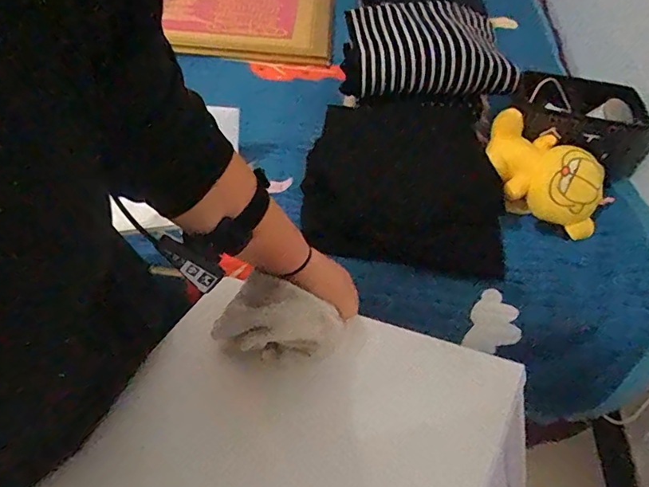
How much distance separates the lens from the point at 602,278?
0.69 m

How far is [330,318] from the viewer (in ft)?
1.48

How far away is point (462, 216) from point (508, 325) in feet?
0.66

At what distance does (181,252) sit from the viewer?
16.87 inches

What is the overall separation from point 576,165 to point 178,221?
0.57 meters

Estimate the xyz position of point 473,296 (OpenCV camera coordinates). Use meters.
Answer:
(0.218, 0.077, 0.687)

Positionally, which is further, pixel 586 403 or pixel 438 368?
pixel 586 403

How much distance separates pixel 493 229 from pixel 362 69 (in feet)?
1.12

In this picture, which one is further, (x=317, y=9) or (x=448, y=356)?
(x=317, y=9)

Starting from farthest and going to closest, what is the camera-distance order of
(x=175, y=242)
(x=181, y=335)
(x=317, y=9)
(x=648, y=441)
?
(x=317, y=9), (x=648, y=441), (x=181, y=335), (x=175, y=242)

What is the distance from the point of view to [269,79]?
956 mm

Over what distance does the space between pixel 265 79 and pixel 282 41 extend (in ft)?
0.49

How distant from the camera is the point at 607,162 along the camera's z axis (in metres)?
0.76

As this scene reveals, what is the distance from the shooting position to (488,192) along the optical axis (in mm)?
754

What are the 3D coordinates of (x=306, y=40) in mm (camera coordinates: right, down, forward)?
(-41, -461, 1054)

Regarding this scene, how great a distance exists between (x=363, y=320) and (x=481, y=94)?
48.4 cm

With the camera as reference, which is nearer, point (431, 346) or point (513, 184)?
point (431, 346)

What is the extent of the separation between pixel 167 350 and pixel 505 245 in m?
0.52

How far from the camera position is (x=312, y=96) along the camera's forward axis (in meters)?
0.93

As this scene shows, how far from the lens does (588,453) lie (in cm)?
95.5

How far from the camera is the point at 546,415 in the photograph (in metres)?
0.73

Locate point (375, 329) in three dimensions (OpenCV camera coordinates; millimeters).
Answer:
(53, 89, 488)

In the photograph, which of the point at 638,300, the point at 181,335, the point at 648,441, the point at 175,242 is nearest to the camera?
the point at 175,242
